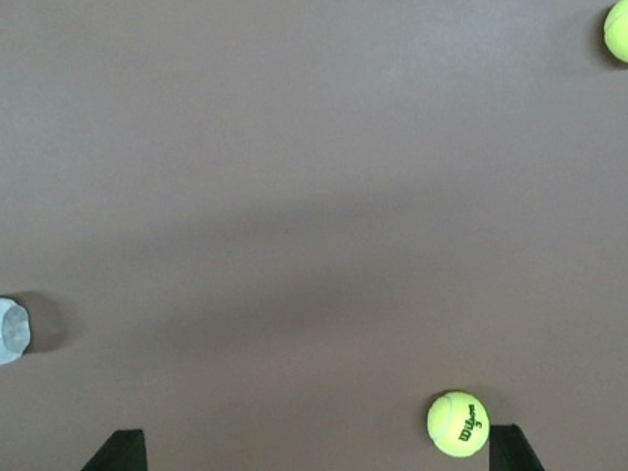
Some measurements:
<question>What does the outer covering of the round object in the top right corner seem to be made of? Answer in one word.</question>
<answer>Felt</answer>
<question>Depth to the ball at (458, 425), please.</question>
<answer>Around 62.2 cm.</answer>
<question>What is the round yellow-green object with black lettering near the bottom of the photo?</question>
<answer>A tennis ball</answer>
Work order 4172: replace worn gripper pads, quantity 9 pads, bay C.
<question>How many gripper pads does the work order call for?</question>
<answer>9 pads</answer>
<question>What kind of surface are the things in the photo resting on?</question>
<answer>A plain grey-brown flat surface</answer>
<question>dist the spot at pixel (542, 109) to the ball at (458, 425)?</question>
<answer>Around 34.9 cm.</answer>
